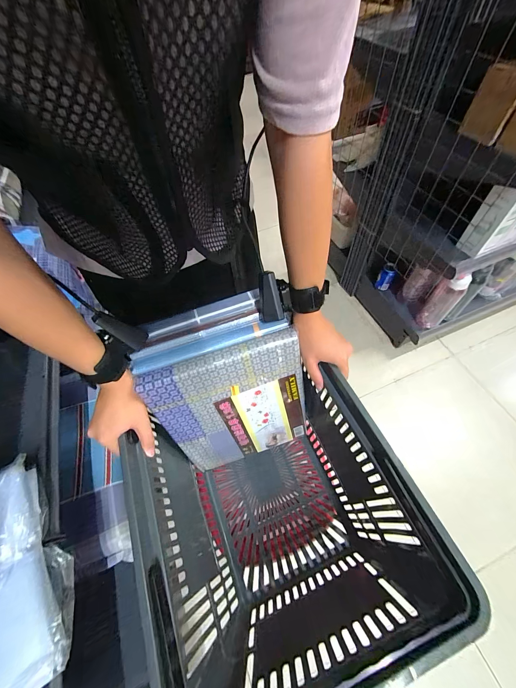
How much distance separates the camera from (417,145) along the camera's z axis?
72.5 cm

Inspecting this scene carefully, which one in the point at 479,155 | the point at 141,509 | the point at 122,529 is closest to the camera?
the point at 141,509

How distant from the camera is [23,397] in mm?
641

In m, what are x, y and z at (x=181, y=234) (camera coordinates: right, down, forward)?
(-0.098, -0.140, 0.333)

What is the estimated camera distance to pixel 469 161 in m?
0.63

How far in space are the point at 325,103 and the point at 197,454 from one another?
0.52 meters

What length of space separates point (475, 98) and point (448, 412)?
1.10 meters

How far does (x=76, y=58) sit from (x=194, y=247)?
218 millimetres

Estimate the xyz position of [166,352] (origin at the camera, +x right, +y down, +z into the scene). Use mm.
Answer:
(-136, 13, 388)

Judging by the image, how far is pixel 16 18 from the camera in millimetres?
125

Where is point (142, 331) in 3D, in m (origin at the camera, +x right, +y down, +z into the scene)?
(-0.171, -0.019, 0.384)

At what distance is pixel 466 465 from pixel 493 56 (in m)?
1.26

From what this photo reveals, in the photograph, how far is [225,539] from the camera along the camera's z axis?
48.2 centimetres

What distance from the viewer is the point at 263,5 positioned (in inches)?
6.75

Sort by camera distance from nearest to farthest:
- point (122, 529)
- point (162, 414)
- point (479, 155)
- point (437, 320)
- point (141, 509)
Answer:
point (141, 509) < point (162, 414) < point (479, 155) < point (122, 529) < point (437, 320)

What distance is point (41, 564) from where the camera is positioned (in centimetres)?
42.9

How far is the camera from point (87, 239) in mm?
382

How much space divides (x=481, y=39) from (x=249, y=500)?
1.03m

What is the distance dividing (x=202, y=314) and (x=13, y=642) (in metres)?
0.53

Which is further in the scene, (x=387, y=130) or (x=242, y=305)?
(x=387, y=130)

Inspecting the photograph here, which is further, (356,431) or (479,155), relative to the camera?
(479,155)

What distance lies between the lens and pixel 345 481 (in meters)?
0.46

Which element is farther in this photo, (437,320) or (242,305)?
(437,320)
